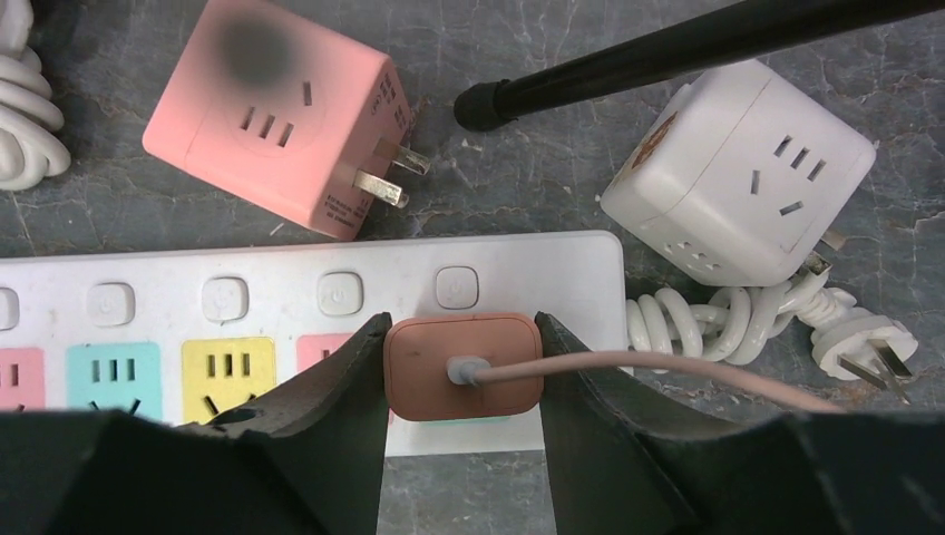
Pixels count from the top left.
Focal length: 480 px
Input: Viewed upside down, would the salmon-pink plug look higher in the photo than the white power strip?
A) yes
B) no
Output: A
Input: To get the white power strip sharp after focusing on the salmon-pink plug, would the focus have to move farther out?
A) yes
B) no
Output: A
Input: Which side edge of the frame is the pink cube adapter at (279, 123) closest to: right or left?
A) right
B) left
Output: B
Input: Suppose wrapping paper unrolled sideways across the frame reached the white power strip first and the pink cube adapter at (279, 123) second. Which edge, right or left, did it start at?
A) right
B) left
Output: A
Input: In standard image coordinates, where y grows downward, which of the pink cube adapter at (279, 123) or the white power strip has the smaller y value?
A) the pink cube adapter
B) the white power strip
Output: A
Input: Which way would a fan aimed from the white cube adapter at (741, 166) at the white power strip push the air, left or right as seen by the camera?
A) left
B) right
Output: A
